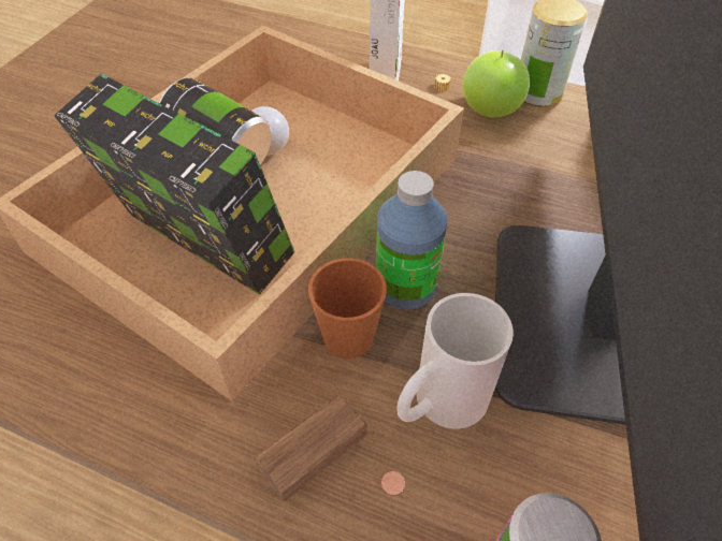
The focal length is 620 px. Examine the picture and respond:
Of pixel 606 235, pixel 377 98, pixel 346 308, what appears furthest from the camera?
pixel 377 98

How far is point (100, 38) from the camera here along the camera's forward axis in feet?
3.03

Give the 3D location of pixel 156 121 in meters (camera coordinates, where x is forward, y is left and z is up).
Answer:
(0.535, 0.177, 0.129)

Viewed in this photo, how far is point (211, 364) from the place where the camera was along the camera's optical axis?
0.51 meters

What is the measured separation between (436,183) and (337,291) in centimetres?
22.5

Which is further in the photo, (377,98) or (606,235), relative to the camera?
(377,98)

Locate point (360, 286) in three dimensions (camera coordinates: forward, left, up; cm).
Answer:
(57.2, 0.0, -1.4)

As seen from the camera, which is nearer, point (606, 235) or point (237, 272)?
point (606, 235)

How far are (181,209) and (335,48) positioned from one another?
0.47 m

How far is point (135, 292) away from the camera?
0.54 m

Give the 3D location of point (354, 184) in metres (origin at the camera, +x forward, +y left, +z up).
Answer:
(0.724, 0.008, 0.102)

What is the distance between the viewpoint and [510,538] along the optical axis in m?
0.36

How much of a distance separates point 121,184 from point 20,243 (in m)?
0.14

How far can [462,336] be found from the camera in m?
0.54

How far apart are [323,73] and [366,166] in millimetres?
140

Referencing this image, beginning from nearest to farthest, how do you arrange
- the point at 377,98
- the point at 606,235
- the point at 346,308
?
the point at 606,235 → the point at 346,308 → the point at 377,98

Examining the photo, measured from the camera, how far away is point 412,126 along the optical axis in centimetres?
74.8

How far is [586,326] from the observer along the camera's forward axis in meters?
0.59

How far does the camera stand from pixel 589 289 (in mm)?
614

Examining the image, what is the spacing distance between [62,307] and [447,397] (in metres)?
0.39

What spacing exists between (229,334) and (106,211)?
283 millimetres

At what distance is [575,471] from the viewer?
514 millimetres
